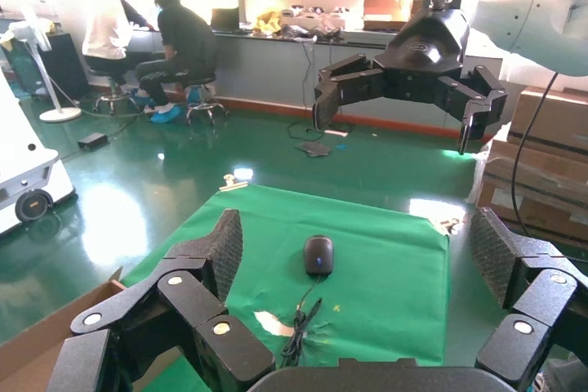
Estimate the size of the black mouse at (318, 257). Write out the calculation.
Actual size ≈ 8.2 cm
Edge pixels: (318, 235), (318, 277)
Apparent size = 277 − 235 = 42 px
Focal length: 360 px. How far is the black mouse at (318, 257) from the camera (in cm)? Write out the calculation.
Depth = focal length × actual size / apparent size = 360 × 8.2 / 42 = 70.3 cm
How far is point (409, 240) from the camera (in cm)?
78.9
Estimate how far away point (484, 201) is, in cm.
199.6
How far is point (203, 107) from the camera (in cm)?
346.4
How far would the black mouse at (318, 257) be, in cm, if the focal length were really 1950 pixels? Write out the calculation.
Depth = focal length × actual size / apparent size = 1950 × 8.2 / 42 = 380.7 cm
